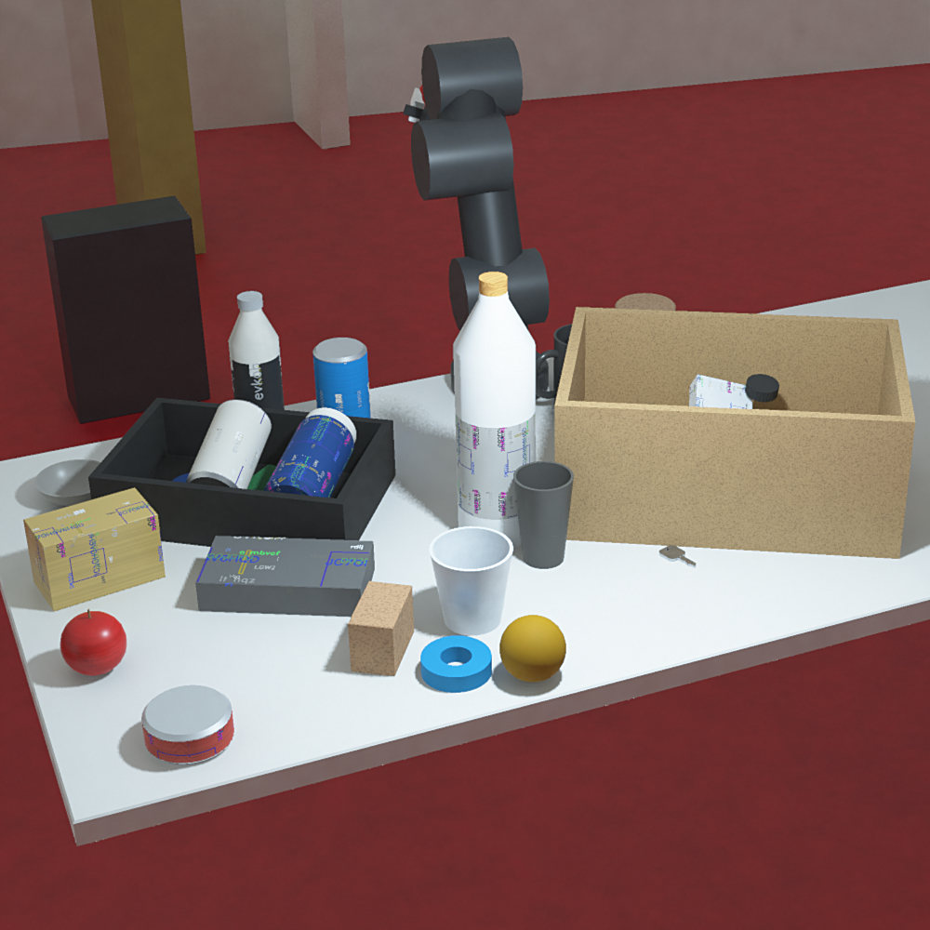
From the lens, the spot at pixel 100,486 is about 1.97 m away.
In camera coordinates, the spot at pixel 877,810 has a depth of 2.48 m.
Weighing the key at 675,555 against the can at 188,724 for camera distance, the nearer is the can.
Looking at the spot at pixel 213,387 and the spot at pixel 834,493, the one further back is the spot at pixel 213,387.
